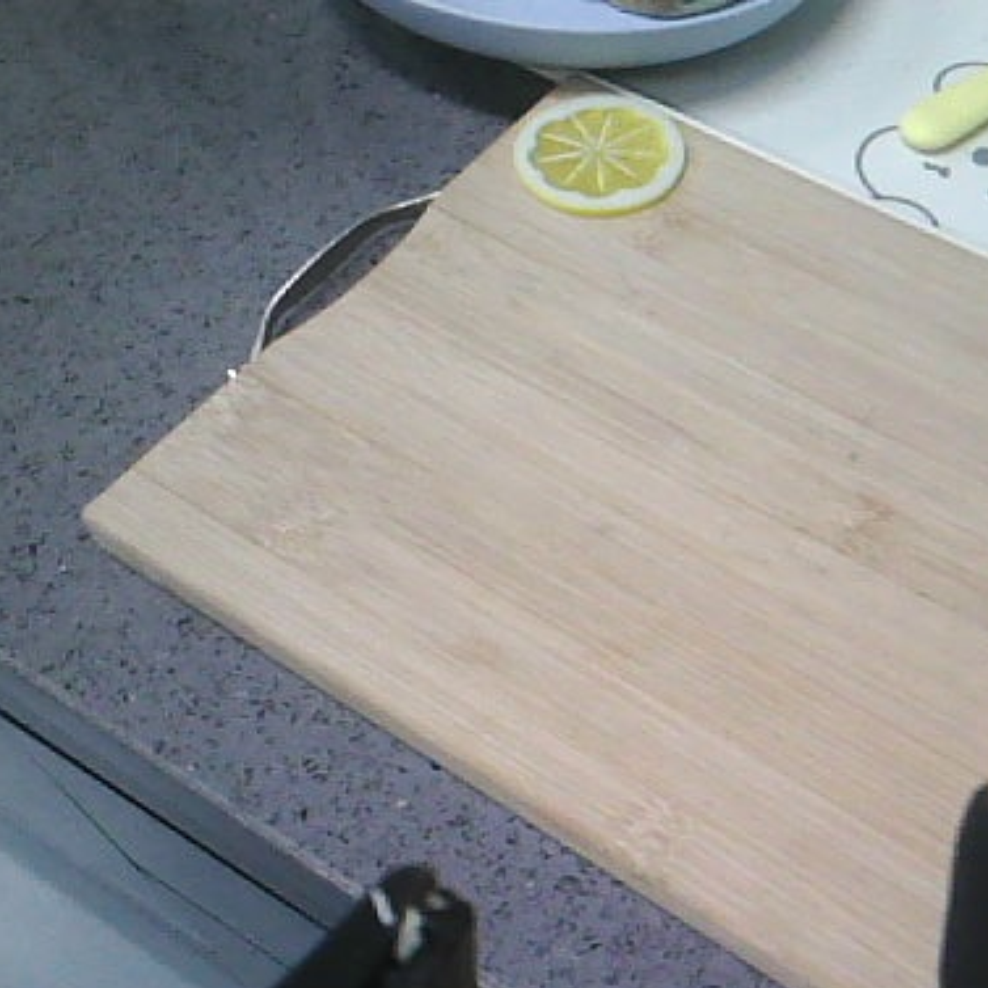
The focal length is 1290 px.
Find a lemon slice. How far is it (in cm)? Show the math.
Location: (593, 155)
Edge pixels: (514, 154), (685, 154)
Span in the image = 685 - 514 = 171 px
Actual span ≈ 5.8 cm
Depth = focal length × actual span / span in the image = 1290 × 5.8 / 171 = 43.8 cm
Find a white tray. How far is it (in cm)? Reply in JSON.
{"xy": [816, 93], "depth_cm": 49.3}
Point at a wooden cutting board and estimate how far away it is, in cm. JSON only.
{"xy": [740, 522], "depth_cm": 37.0}
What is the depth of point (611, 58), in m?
0.457
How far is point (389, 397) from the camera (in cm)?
39.0
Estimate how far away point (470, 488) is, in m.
0.373
